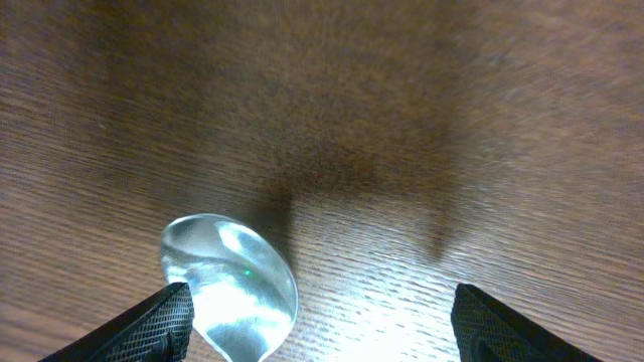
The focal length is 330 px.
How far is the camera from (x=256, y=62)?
10.0cm

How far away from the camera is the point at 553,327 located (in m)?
0.114

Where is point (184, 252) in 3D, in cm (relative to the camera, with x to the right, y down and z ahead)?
(-4.6, 2.5, 11.0)

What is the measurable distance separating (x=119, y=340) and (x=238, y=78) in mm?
75

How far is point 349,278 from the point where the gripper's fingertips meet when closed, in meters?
0.022

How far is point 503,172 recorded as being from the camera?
10.3 centimetres

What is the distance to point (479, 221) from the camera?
0.351 ft

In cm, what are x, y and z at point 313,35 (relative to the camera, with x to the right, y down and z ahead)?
(-0.2, -4.3, 9.8)

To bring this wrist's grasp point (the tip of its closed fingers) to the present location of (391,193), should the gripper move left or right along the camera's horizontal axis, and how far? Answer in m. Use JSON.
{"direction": "right", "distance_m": 0.024}

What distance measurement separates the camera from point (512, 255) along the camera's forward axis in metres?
0.109

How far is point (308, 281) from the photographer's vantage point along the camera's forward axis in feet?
0.376

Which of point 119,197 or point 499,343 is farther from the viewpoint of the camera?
point 119,197

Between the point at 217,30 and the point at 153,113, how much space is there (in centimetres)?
3.3

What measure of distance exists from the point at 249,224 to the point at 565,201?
0.103 metres

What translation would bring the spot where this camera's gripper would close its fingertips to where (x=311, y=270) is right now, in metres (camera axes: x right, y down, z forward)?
(-0.002, -0.003, 0.019)

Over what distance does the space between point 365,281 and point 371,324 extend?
0.017 metres

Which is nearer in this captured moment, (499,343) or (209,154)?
(499,343)

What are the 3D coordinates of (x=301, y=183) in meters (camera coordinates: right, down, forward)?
(-0.006, 0.001, 0.107)

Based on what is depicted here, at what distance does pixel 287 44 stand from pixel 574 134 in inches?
3.63

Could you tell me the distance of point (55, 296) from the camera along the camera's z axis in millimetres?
121

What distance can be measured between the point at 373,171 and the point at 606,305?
0.093 m

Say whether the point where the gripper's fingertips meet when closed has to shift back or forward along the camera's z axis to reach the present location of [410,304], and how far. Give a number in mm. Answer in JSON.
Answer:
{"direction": "forward", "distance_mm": 20}

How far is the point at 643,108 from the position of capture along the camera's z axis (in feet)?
0.319

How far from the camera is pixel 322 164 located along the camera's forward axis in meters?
0.106

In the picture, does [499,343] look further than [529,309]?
No
